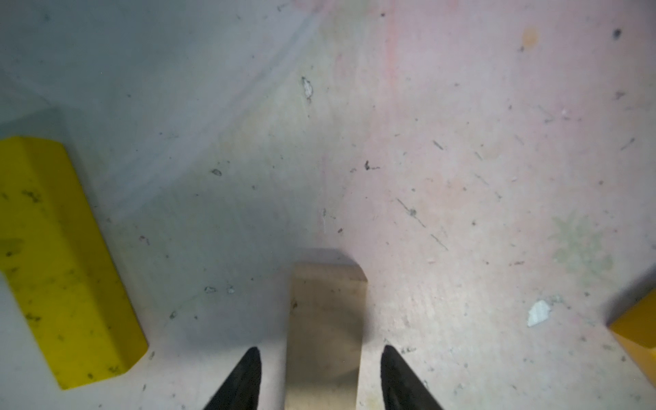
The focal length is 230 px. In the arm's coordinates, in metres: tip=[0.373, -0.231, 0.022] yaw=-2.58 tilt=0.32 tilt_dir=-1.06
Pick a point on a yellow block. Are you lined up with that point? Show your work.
Yellow block: pixel (60, 262)
Going straight down, the gripper lands at: (320, 350)
Error right in the picture ≈ -0.094 m
Error up in the picture ≈ 0.038 m
Picture right, in the arm's axes = (cos(yaw), sin(yaw)) = (cos(-2.58), sin(-2.58)) = (-0.846, -0.533)
Picture up, in the arm's axes = (-sin(yaw), cos(yaw)) = (0.533, -0.846)
Move = error right × picture right + error up × picture up = -0.094 × (-0.846, -0.533) + 0.038 × (0.533, -0.846) = (0.100, 0.018) m
New position = tip + move = (0.373, -0.231) + (0.100, 0.018) = (0.473, -0.213) m
Distance to move = √(0.100² + 0.018²) = 0.102 m
Lined up (within 0.02 m)? 0.102 ≥ 0.02, so no
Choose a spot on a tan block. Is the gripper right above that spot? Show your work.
Tan block: pixel (325, 320)
Going straight down, the gripper lands at: (320, 350)
Error right in the picture ≈ 0.001 m
Error up in the picture ≈ 0.017 m
Picture right, in the arm's axes = (cos(yaw), sin(yaw)) = (cos(-2.58), sin(-2.58)) = (-0.846, -0.533)
Picture up, in the arm's axes = (-sin(yaw), cos(yaw)) = (0.533, -0.846)
Move = error right × picture right + error up × picture up = 0.001 × (-0.846, -0.533) + 0.017 × (0.533, -0.846) = (0.008, -0.015) m
New position = tip + move = (0.373, -0.231) + (0.008, -0.015) = (0.381, -0.246) m
Distance to move = √(0.008² + (-0.015)²) = 0.017 m
Lined up (within 0.02 m)? 0.017 < 0.02, so yes
